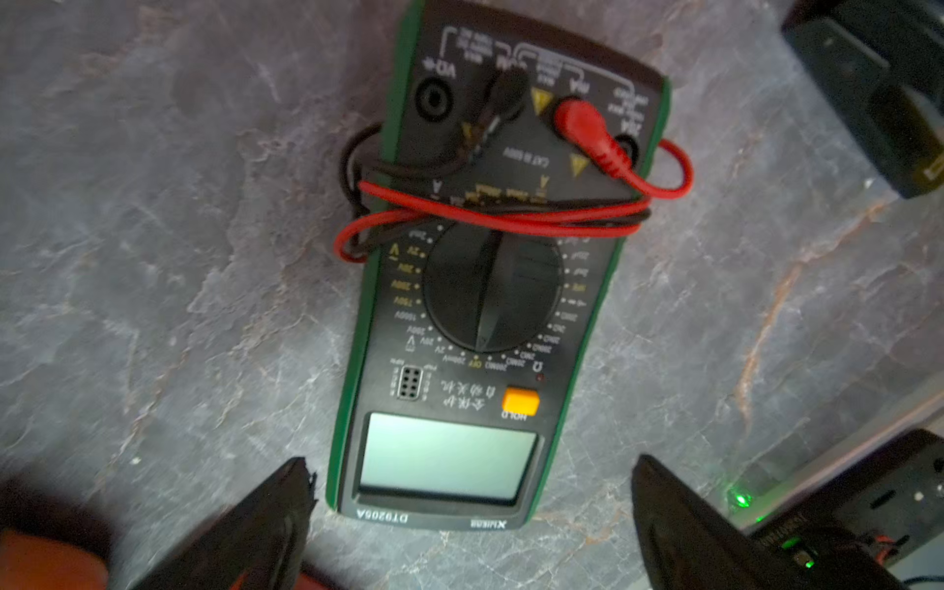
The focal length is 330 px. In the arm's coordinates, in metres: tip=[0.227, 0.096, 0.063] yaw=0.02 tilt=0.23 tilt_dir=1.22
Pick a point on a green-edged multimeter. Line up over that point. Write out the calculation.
Green-edged multimeter: pixel (474, 307)
Going straight down, the gripper lands at: (462, 421)
Offset right in the picture ≈ 0.004 m
Offset up in the picture ≈ 0.042 m
Picture right, in the arm's axes = (cos(yaw), sin(yaw)) = (cos(0.02), sin(0.02)) = (1.000, 0.020)
Picture up, in the arm's axes = (-sin(yaw), cos(yaw)) = (-0.020, 1.000)
Move = offset right × picture right + offset up × picture up = 0.004 × (1.000, 0.020) + 0.042 × (-0.020, 1.000) = (0.003, 0.042) m
New position = tip + move = (0.227, 0.096) + (0.003, 0.042) = (0.230, 0.138) m
Length of the move = √(0.003² + 0.042²) = 0.042 m
Lined up before the move (within 0.02 m)? 0.042 ≥ 0.02, so no
